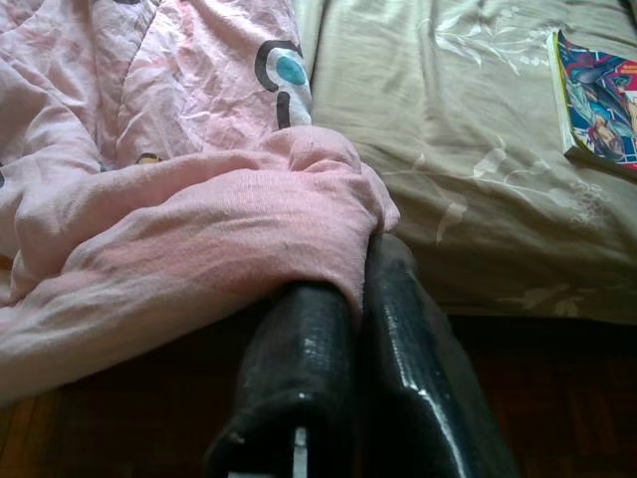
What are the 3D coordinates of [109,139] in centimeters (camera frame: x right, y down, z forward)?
(-17.8, -8.3, 34.5)

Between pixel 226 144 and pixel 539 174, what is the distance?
36.3 cm

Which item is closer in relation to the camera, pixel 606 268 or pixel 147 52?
pixel 147 52

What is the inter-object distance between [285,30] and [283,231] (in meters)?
0.442

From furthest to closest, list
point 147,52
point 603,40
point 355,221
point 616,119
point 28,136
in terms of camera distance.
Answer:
1. point 603,40
2. point 616,119
3. point 147,52
4. point 28,136
5. point 355,221

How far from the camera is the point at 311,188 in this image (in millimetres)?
79

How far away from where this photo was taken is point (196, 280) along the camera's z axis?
71 millimetres

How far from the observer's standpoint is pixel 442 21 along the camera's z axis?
540 mm

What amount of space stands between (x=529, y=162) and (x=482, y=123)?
0.072m

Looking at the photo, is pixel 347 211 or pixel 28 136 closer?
pixel 347 211

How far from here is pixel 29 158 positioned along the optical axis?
296 millimetres

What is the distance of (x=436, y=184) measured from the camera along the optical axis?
16.95 inches

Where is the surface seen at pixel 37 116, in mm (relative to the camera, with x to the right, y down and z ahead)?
(-232, -100, 333)

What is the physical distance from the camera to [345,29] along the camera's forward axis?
47.8 centimetres

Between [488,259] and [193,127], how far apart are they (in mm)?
367

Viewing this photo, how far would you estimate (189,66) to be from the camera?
39.3cm

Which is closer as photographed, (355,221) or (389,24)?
(355,221)

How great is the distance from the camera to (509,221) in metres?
0.456

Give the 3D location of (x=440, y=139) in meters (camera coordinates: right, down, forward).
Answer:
(0.142, -0.108, 0.448)

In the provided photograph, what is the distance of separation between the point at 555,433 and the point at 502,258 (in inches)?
22.71

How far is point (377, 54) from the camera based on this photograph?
18.75 inches

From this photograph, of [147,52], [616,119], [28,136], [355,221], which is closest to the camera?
[355,221]

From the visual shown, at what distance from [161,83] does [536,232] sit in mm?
443
